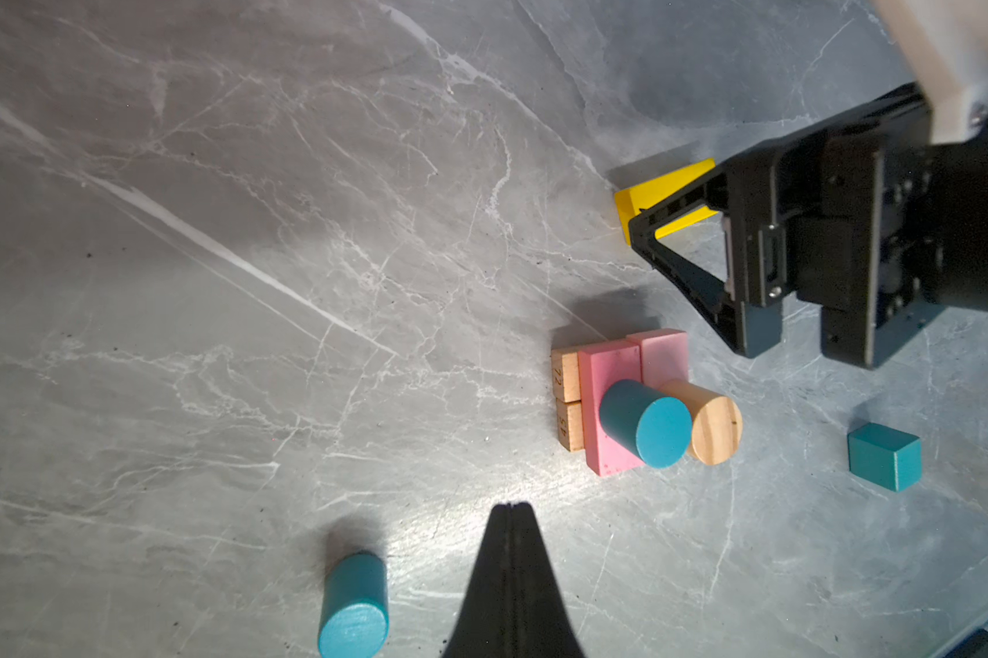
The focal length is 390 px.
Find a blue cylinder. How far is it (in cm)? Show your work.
Pixel: (644, 417)
Opposite edges: (625, 448), (665, 395)
Span in the image = √((665 − 625)² + (448 − 395)²) = 66 px
Real span ≈ 2.8 cm
Distance from the camera = focal length × real span ÷ span in the image = 390 × 2.8 ÷ 66 = 16.5 cm
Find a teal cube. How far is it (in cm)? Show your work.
Pixel: (884, 451)
Opposite edges: (875, 483), (893, 428)
Span in the image = √((893 − 875)² + (483 − 428)²) = 58 px
Real span ≈ 4.0 cm
Distance from the camera = focal length × real span ÷ span in the image = 390 × 4.0 ÷ 58 = 26.9 cm
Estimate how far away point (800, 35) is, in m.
0.260
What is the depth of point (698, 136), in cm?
24.0
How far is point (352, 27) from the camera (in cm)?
17.7
